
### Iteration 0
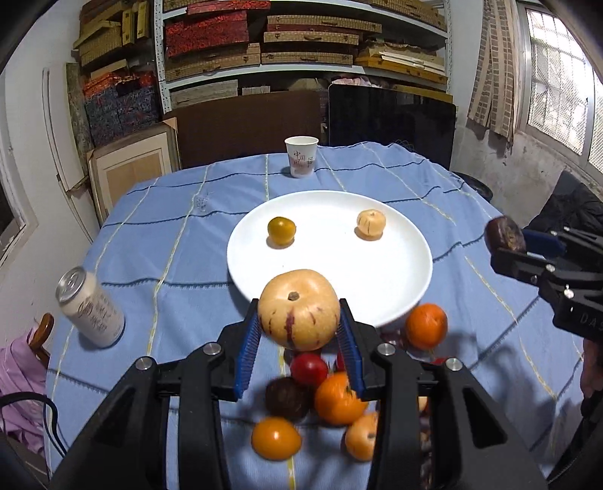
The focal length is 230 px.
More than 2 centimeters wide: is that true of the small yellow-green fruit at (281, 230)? yes

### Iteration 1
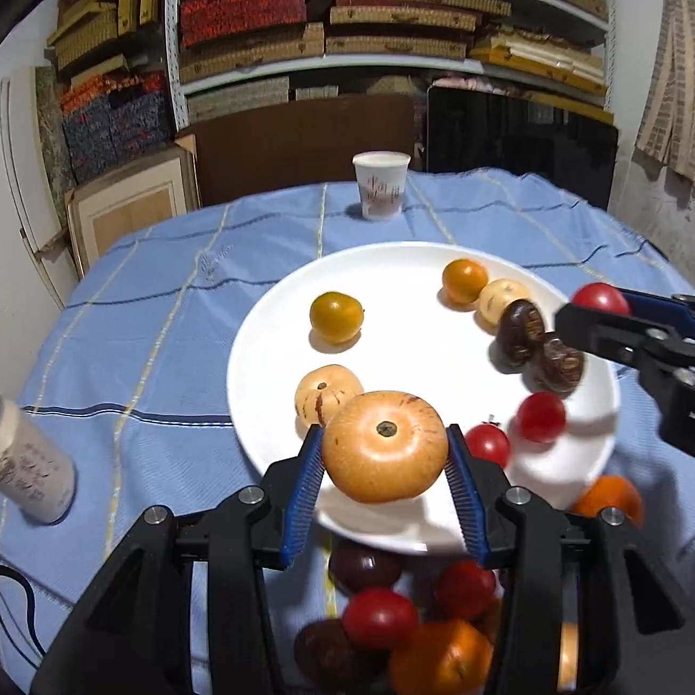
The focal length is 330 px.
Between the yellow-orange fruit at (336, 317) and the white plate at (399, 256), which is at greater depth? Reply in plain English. Ranking the yellow-orange fruit at (336, 317) and the white plate at (399, 256) by depth, the farther comes out as the white plate.
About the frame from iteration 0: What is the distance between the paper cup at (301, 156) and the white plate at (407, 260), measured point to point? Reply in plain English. The Euclidean distance from the paper cup at (301, 156) to the white plate at (407, 260) measures 31.2 centimeters.
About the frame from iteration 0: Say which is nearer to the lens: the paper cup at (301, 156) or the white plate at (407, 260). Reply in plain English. Of the paper cup at (301, 156) and the white plate at (407, 260), the lower depth value goes to the white plate.
